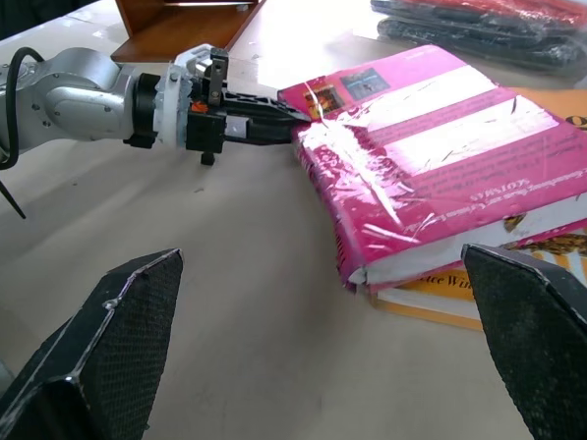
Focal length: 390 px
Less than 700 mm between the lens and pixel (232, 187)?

yep

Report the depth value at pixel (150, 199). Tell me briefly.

Somewhere near 316 mm.

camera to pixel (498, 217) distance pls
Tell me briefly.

Its depth is about 201 mm.

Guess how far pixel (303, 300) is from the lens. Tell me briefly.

Approximately 234 mm.

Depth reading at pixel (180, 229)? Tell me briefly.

I'd say 289 mm.

